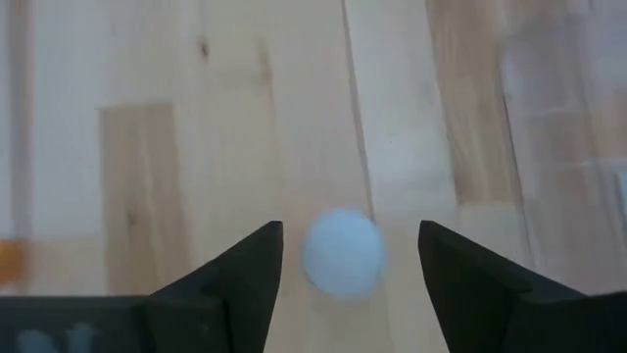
<question>Find the real distance, not the image one, between the cap at pixel (343, 251) and the spot at (217, 231). Roughly is fine. Tell me briefly.</question>
<answer>About 3 in.</answer>
<question>Find the real distance, not the image one, between the spot at (464, 231) and the spot at (566, 120). Roughly is fine. Tell me briefly.</question>
<answer>About 3 in.</answer>
<question>Find the real distance, not the image one, between the spot at (86, 20) and the spot at (408, 224). Roughly is fine. Tell me briefly.</question>
<answer>About 8 in.</answer>
<question>Find the real distance, not the image one, between the spot at (386, 317) and the spot at (262, 277). Roughly is fine. Tell me briefly.</question>
<answer>About 4 in.</answer>
<question>What is the distance between the camera and the cap at pixel (343, 251)? Roughly is fine. Tell me briefly.</question>
<answer>Estimated at 4 in.</answer>
<question>Is the gap between the camera and the spot at (217, 231) smaller than 3 in? Answer yes or no.</question>
<answer>no</answer>
<question>Work out how far the spot at (408, 224) is from the camera's viewpoint. Roughly is fine. Tell me briefly.</question>
<answer>Roughly 6 in from the viewpoint.</answer>
